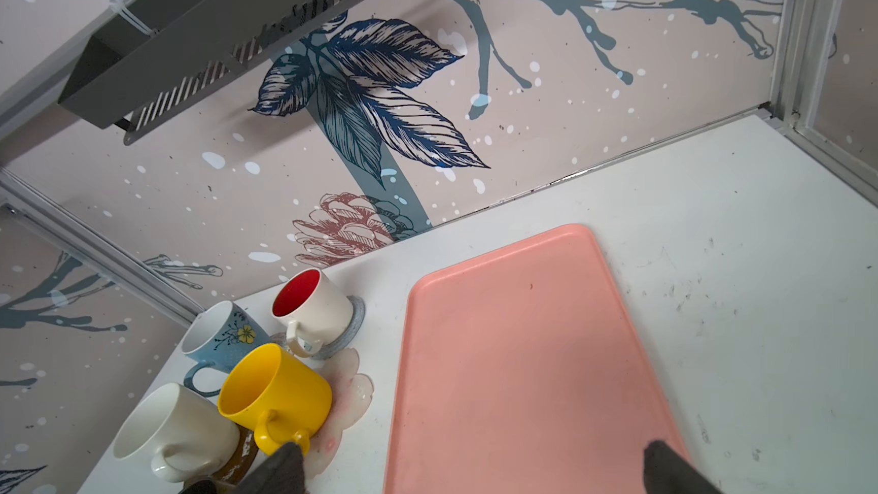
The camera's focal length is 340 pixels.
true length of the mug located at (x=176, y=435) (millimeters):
120
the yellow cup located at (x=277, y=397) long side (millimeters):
119
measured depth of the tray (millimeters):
334
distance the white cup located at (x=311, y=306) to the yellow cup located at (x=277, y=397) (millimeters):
128
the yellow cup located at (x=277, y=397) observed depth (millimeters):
365
